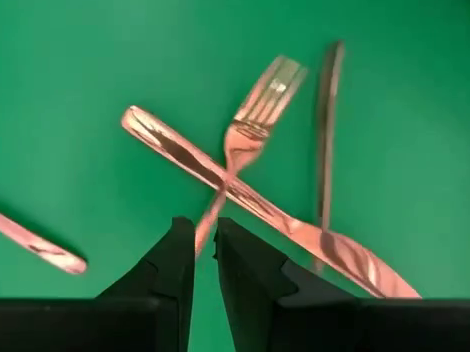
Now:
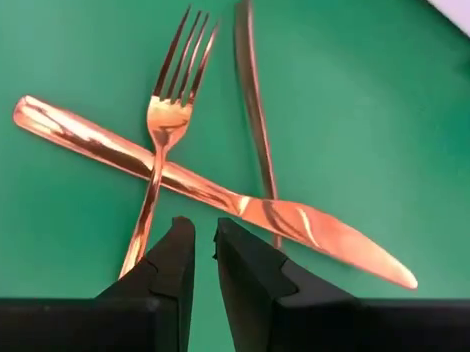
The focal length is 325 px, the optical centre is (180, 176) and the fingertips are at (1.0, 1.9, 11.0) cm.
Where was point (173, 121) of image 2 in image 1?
[248, 145]
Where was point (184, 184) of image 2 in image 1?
[246, 199]
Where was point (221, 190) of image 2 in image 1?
[276, 210]
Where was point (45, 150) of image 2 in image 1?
[138, 150]
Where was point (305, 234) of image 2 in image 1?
[345, 264]
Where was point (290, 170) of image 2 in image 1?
[346, 205]
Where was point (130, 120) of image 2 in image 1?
[211, 136]
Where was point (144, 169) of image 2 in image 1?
[215, 180]
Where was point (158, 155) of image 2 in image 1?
[229, 171]
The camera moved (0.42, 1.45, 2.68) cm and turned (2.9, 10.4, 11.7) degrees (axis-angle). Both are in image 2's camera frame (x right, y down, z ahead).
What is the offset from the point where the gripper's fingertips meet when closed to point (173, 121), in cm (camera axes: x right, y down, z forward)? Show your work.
Match in image 1: (248, 145)
Lens distortion: small
Corrected for the turn = (248, 145) rotated by (-2.9, -10.4, -11.7) degrees = (182, 155)
Parallax in y = 155 - 121 = 34 px
Pixels from centre = 155 - 176 = -21 px
Depth = (focal length * move down - pixels from centre * move ahead) / parallax = (325 * 1.45 - (-21) * 2.68) / 34 = (471.25 - (-56.28)) / 34 = 527.53 / 34 = 15.5 cm
Right of the camera = (x - centre x) * depth / focal length = (173 - 180) * 15.5 / 325 = -0.3 cm
Down from the camera = (y - centre y) * depth / focal length = (121 - 176) * 15.5 / 325 = -2.6 cm
From the fingertips = (right, down, depth) - fingertips = (-0.3, -2.6, 15.5) - (1.0, 1.9, 11.0) = (-1.3, -4.5, 4.5) cm
Would closing now pinch that exact spot? no
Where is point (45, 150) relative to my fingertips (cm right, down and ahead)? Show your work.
Match in image 1: (138, 150)
Lens distortion: small
Corrected for the turn = (138, 150) rotated by (-2.9, -10.4, -11.7) degrees = (73, 181)
Parallax in y = 181 - 150 = 31 px
Pixels from centre = 181 - 176 = 5 px
Depth = (focal length * move down - pixels from centre * move ahead) / parallax = (325 * 1.45 - 5 * 2.68) / 31 = (471.25 - 13.4) / 31 = 457.85 / 31 = 14.8 cm
Right of the camera = (x - centre x) * depth / focal length = (45 - 180) * 14.8 / 325 = -6.1 cm
Down from the camera = (y - centre y) * depth / focal length = (150 - 176) * 14.8 / 325 = -1.2 cm
From the fingertips = (right, down, depth) - fingertips = (-6.1, -1.2, 14.8) - (1.0, 1.9, 11.0) = (-7.1, -3.1, 3.8) cm
Would closing now pinch that exact spot? no
